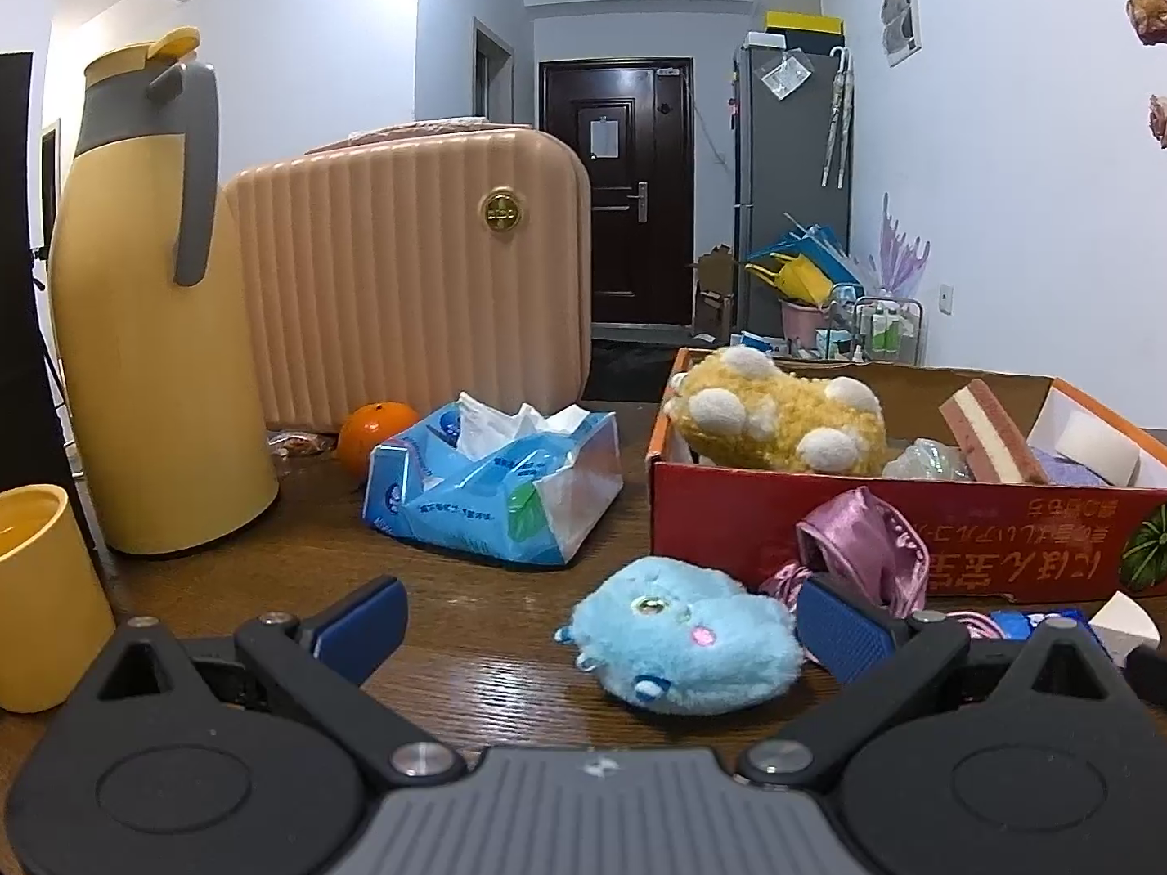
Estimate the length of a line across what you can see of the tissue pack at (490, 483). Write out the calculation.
Real size ≈ 14.9 cm
Endpoints: (369, 476), (618, 492)
Size in pixels = √((618 − 369)² + (492 − 476)²) = 250 px
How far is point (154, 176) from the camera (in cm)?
24.6
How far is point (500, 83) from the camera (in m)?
3.510
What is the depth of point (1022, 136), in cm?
107.1
